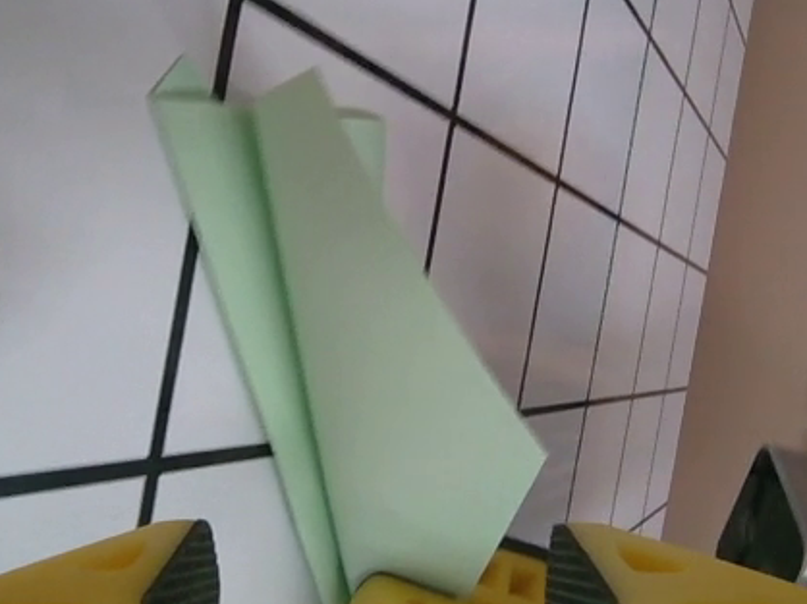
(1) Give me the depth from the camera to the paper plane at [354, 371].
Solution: It's roughly 17.9 centimeters from the lens.
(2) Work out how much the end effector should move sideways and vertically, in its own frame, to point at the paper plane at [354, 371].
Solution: Move 0.6 centimeters left and 2.7 centimeters down.
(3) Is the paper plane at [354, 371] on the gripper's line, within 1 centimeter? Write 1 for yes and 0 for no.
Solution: 0
